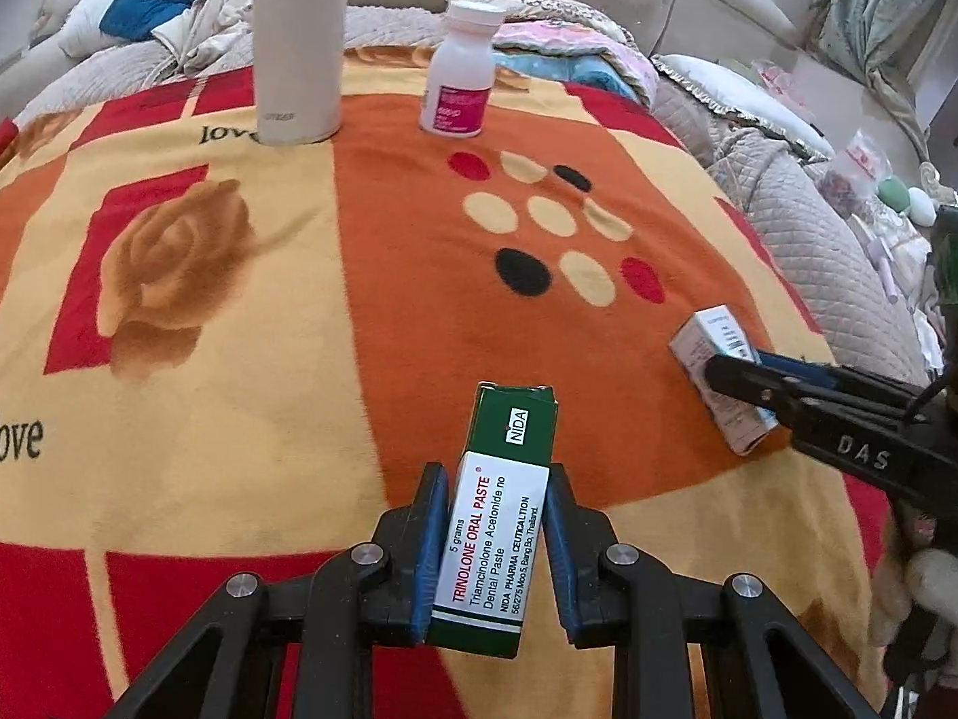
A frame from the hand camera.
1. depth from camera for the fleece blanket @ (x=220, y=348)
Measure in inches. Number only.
6.0
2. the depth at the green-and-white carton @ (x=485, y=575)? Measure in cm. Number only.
9.2
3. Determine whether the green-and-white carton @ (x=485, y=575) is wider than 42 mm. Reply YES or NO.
NO
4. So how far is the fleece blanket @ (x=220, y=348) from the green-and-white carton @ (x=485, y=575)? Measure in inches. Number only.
5.7
